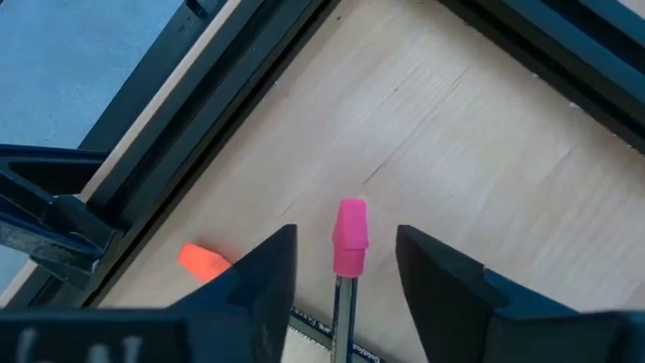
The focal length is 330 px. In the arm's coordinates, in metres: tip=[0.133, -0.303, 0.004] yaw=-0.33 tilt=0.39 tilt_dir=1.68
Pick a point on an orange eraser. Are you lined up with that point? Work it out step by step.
Orange eraser: pixel (205, 262)
Where the gripper would land: (352, 236)
Error right in the image ≈ -0.059 m
Error up in the image ≈ -0.014 m
Image right, in the arm's axes = (cos(yaw), sin(yaw)) = (cos(-0.33), sin(-0.33)) = (0.946, -0.324)
Image up, in the arm's axes = (-sin(yaw), cos(yaw)) = (0.324, 0.946)
Move = error right × image right + error up × image up = -0.059 × (0.946, -0.324) + (-0.014) × (0.324, 0.946) = (-0.060, 0.006) m
New position = tip + move = (0.133, -0.303) + (-0.060, 0.006) = (0.073, -0.297) m
Length of the move = √((-0.060)² + 0.006²) = 0.060 m
Lined up (within 0.02 m)? 0.060 ≥ 0.02, so no
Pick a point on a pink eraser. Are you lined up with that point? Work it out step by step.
Pink eraser: pixel (350, 228)
Where the gripper would land: (352, 236)
Error right in the image ≈ 0.000 m
Error up in the image ≈ 0.003 m
Image right, in the arm's axes = (cos(yaw), sin(yaw)) = (cos(-0.33), sin(-0.33)) = (0.946, -0.324)
Image up, in the arm's axes = (-sin(yaw), cos(yaw)) = (0.324, 0.946)
Move = error right × image right + error up × image up = 0.000 × (0.946, -0.324) + 0.003 × (0.324, 0.946) = (0.001, 0.003) m
New position = tip + move = (0.133, -0.303) + (0.001, 0.003) = (0.134, -0.300) m
Length of the move = √(0.001² + 0.003²) = 0.003 m
Lined up (within 0.02 m)? 0.003 < 0.02, so yes
